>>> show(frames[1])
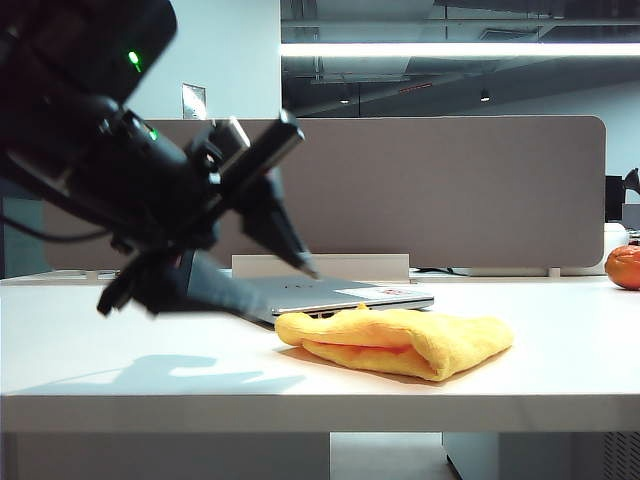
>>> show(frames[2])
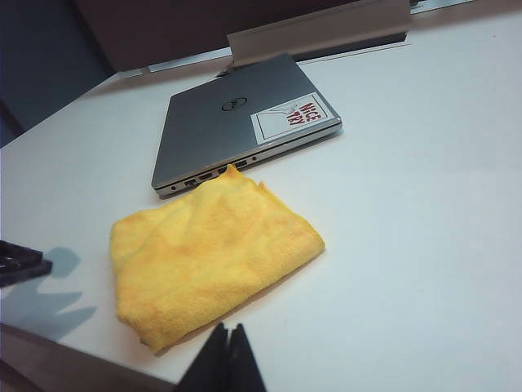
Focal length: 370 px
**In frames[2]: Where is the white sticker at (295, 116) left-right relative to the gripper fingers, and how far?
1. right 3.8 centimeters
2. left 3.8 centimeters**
1

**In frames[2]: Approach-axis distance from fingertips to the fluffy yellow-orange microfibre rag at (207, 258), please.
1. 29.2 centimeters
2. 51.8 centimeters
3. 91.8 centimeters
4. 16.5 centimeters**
4

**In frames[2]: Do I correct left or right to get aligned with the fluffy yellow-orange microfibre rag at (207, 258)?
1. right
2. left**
2

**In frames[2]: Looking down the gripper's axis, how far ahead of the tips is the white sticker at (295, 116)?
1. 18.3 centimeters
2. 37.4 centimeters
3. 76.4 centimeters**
2

